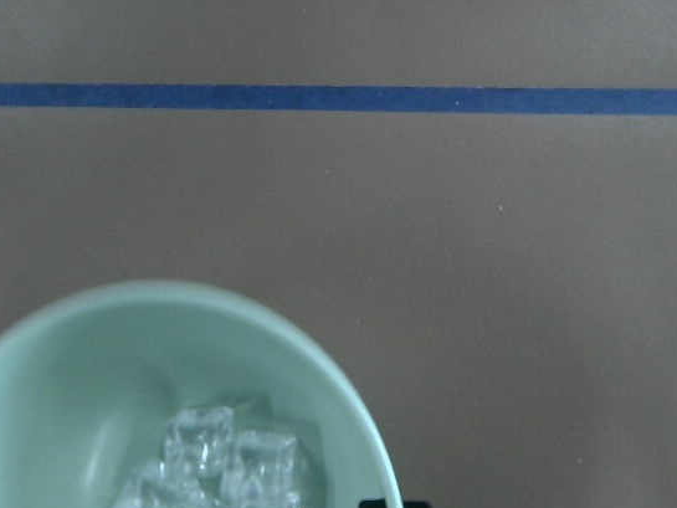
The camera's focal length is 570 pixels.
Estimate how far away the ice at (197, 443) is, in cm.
17.3
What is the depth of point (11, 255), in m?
0.220
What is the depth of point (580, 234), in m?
0.196
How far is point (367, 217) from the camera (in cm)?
20.6
